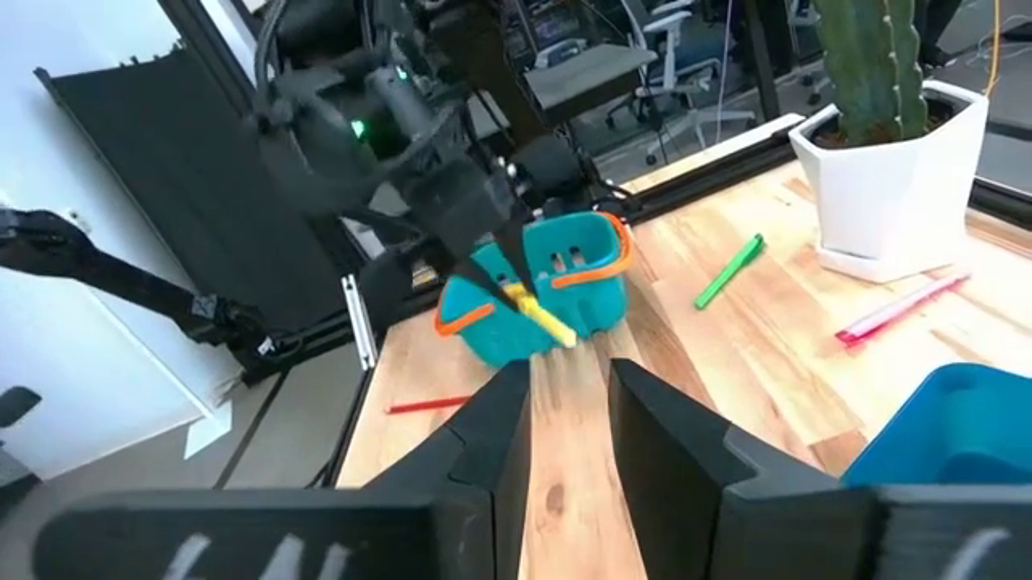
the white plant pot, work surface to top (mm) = 133
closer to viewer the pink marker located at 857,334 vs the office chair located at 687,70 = pink marker
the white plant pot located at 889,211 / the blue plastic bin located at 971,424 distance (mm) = 200
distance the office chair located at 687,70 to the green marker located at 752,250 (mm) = 2796
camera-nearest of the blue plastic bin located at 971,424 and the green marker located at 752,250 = blue plastic bin
